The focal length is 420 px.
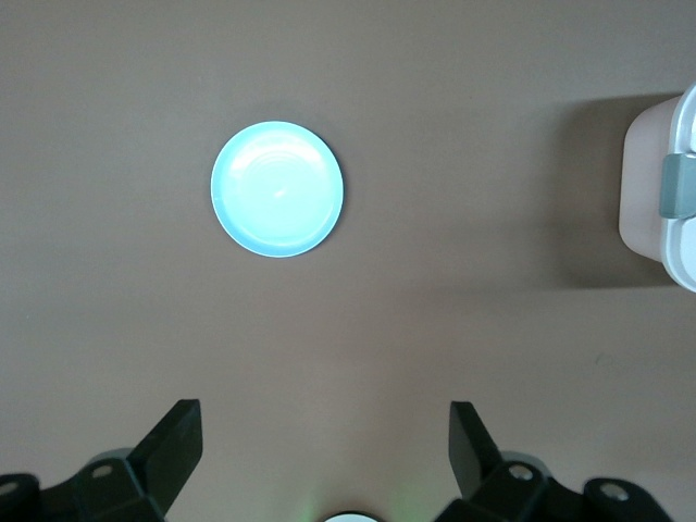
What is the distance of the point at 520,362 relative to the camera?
0.63 meters

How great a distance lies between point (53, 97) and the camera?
0.58 m

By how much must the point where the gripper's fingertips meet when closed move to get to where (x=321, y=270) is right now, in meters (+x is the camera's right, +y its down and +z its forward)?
(-0.033, -0.056, 0.451)

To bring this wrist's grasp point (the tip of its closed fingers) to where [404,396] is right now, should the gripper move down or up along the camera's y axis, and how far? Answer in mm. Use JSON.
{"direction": "down", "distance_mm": 139}

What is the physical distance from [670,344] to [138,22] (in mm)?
871

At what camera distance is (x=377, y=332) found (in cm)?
63.0

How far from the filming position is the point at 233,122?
1.900 ft

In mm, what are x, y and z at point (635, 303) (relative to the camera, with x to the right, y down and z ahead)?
(408, 55, 599)

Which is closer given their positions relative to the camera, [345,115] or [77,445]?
[345,115]

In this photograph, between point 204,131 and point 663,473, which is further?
point 663,473

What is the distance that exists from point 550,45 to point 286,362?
0.57m

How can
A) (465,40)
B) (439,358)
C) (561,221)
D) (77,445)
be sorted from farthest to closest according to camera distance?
(77,445) > (439,358) > (561,221) > (465,40)

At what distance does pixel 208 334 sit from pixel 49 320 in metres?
0.26

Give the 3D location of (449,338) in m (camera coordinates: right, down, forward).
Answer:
(0.146, 0.108, 0.626)

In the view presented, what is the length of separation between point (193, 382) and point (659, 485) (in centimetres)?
75.1

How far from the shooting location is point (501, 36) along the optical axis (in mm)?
538

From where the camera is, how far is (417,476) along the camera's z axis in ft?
2.22

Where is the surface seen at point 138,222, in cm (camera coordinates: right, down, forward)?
(-31.2, -6.4, 61.6)

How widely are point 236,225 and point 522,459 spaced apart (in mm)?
544

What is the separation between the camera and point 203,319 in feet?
2.10

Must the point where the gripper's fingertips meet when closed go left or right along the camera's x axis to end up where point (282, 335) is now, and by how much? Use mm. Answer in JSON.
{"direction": "left", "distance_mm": 95}

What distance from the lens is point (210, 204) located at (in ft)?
1.98

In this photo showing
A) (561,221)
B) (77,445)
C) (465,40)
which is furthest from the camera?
(77,445)

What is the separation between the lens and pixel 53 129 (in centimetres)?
59.5

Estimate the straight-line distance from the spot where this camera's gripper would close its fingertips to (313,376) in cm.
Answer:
50.0

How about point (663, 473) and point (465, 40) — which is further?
point (663, 473)

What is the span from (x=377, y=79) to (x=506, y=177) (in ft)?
0.71
